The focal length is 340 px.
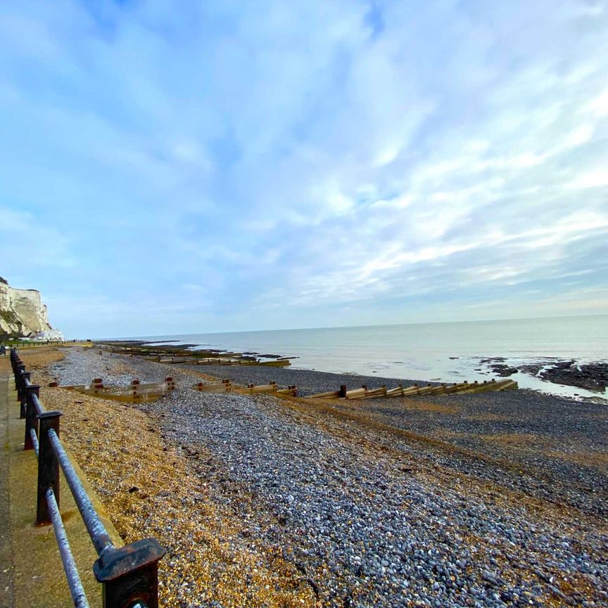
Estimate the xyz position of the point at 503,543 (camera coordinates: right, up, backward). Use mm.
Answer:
(2987, -3588, -5133)

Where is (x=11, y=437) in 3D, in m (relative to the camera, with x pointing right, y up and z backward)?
(-5.02, -2.29, -5.89)

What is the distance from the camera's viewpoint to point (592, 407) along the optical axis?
20.6 metres

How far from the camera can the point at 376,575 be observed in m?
4.05

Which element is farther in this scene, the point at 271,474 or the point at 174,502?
the point at 271,474

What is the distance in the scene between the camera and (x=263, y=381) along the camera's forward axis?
94.4 feet

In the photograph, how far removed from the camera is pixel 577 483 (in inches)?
349

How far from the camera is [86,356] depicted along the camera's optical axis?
31625 mm

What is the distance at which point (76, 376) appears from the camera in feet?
57.8

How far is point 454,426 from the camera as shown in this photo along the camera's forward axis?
14609 mm

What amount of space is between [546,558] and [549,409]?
18471 mm

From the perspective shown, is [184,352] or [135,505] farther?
[184,352]

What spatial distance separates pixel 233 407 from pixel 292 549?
8078 millimetres

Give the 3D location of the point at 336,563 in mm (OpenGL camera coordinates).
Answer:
(401, -3177, -4199)

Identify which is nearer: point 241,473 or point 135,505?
point 135,505

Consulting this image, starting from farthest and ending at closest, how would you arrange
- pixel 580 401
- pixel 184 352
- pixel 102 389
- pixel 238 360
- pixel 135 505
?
pixel 184 352
pixel 238 360
pixel 580 401
pixel 102 389
pixel 135 505

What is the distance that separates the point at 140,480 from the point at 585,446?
1500 cm

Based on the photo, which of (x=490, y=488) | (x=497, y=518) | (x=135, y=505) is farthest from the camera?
(x=490, y=488)

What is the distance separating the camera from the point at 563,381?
3003cm

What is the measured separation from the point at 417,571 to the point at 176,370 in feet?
83.6

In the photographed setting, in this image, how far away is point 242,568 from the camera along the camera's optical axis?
3746 mm

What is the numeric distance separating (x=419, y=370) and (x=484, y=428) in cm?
2494

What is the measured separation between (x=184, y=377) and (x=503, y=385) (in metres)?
23.4
